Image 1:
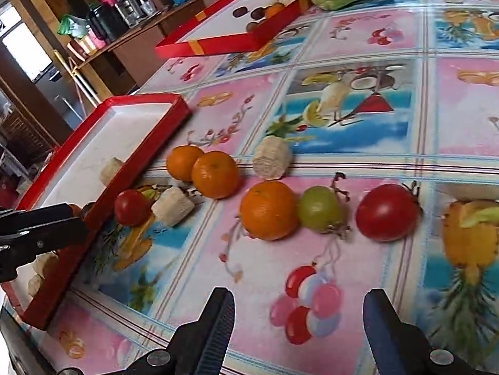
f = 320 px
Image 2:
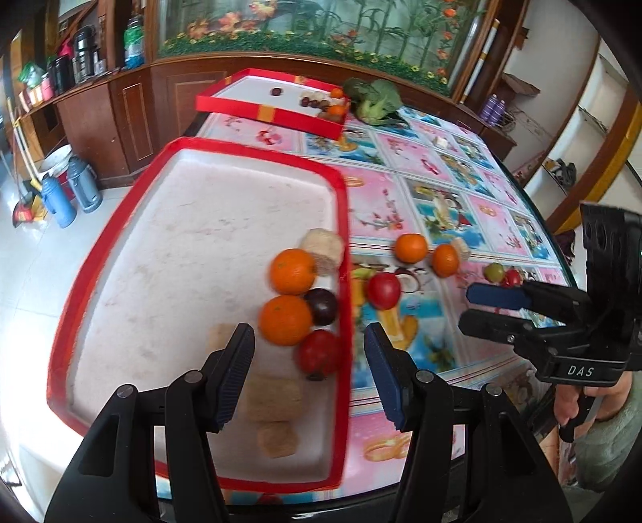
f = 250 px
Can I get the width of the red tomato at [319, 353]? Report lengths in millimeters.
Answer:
~28 millimetres
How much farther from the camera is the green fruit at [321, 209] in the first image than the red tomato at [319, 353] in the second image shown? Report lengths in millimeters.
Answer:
24 millimetres
